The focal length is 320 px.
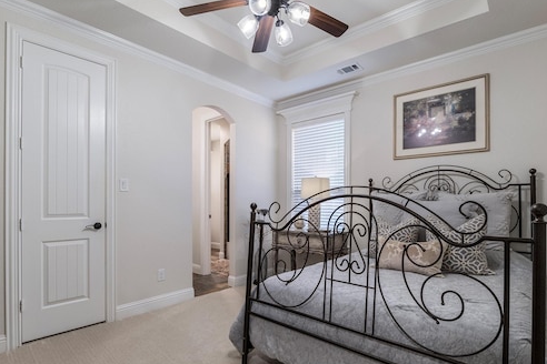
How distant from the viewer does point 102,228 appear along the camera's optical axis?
2912 millimetres

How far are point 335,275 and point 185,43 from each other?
8.32ft

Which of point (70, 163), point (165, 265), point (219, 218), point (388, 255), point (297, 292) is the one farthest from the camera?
point (219, 218)

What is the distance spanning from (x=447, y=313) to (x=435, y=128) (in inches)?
94.3

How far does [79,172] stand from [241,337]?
1.99 m

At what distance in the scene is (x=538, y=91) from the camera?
2.84 meters

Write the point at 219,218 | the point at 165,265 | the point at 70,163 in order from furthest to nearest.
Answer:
the point at 219,218
the point at 165,265
the point at 70,163

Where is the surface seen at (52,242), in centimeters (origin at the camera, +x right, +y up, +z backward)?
(-183, -51, -262)

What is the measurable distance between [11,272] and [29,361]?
0.67 metres

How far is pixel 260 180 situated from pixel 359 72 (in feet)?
6.23

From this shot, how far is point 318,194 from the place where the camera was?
376 cm

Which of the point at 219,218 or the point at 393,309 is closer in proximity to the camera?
the point at 393,309

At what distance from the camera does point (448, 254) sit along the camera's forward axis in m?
2.21

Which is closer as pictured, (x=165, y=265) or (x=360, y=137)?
(x=165, y=265)

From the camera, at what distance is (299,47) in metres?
3.75

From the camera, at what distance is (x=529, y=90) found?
2882mm

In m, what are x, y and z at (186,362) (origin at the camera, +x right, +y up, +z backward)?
(-0.62, -1.28, -2.18)

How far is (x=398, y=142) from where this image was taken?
362cm

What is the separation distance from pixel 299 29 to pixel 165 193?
7.25ft

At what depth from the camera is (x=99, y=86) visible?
9.76ft

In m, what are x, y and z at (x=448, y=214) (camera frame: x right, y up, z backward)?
(1.47, -0.28, -2.68)

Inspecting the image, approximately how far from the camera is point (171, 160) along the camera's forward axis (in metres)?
3.50

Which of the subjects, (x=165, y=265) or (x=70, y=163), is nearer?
(x=70, y=163)
